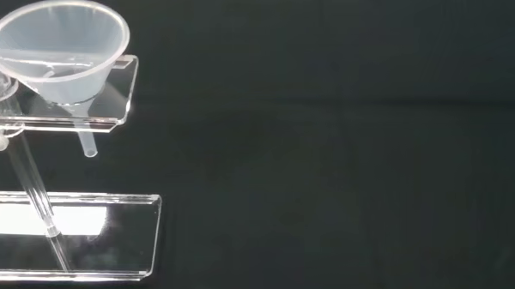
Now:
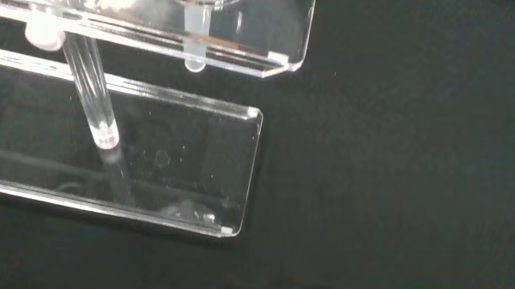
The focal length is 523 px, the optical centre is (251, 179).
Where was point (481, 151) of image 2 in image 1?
[316, 194]
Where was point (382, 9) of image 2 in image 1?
[236, 124]
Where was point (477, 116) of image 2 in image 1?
[310, 174]
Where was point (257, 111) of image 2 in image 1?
[157, 196]
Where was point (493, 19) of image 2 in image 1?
[313, 116]
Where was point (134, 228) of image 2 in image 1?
[75, 284]
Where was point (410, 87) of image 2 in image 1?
[262, 164]
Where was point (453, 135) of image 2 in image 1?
[295, 188]
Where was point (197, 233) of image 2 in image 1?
[123, 281]
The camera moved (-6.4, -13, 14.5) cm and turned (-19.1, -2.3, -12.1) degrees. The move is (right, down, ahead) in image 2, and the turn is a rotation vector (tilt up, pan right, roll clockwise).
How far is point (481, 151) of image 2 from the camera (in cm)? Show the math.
Same point in image 1: (316, 194)
Lens distortion: small
Without the rotation = (316, 194) rotated by (19.1, 2.3, 12.1) degrees = (355, 32)
Disparity in x = 355 - 481 = -126 px
Pixels from centre = 355 - 251 = 104 px
Depth = (focal length * move right - pixels from centre * move ahead) / disparity = (523 * (-6.4) - 104 * 14.5) / (-126) = (-3347.2 - 1508) / (-126) = -4855.2 / (-126) = 38.5 cm
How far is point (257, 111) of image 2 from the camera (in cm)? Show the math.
Same point in image 1: (157, 196)
Lens distortion: small
Without the rotation = (157, 196) rotated by (19.1, 2.3, 12.1) degrees = (192, -1)
Disparity in y = -1 - 111 = -112 px
Pixels from centre = -1 - 179 = -180 px
Depth = (focal length * move down - pixels from centre * move ahead) / disparity = (523 * (-13) - (-180) * 14.5) / (-112) = (-6799 - (-2610)) / (-112) = -4189 / (-112) = 37.4 cm
